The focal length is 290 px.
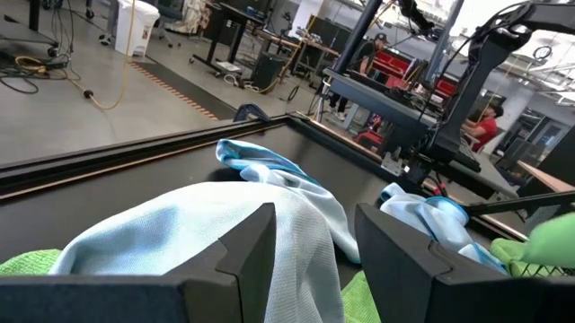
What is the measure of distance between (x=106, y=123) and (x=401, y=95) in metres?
1.98

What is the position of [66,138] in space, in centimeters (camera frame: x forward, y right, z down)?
(175.7, -136.6, -15.8)

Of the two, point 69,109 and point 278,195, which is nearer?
point 278,195

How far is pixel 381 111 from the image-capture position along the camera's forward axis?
1058 mm

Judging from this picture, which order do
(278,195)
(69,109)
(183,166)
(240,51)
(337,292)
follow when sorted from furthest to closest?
(240,51) → (69,109) → (183,166) → (337,292) → (278,195)

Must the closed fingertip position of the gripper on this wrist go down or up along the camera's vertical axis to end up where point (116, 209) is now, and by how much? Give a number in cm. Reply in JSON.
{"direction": "down", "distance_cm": 2.7}

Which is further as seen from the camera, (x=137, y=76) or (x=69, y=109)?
(x=137, y=76)

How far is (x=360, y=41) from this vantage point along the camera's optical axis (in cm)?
112.1

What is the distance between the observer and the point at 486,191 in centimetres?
97.4

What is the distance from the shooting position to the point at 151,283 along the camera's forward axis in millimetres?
35

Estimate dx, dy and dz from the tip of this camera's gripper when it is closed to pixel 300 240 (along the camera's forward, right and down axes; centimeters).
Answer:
(3.3, -0.5, 1.8)

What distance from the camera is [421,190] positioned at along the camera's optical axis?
0.71 meters

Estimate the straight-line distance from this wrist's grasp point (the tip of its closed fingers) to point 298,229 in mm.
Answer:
38

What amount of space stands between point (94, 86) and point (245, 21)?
244.2 centimetres

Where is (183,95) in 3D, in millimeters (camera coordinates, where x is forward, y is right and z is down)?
(3112, -1140, -740)

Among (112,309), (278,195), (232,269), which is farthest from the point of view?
(278,195)

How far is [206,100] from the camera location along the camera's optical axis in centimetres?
325.3

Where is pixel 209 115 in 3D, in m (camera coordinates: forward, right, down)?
(2.949, -0.814, -0.500)

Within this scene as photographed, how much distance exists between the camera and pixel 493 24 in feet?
2.01

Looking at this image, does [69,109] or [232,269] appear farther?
[69,109]

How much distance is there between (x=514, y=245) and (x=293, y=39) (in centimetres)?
487.8

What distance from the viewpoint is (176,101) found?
290.6 cm

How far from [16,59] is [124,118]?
100.1 cm

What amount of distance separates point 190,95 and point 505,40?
304.8 centimetres

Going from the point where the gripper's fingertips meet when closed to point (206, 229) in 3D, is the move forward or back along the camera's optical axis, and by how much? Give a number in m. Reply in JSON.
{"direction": "forward", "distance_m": 0.023}

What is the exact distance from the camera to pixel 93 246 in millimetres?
133

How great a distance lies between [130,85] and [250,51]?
112.32 inches
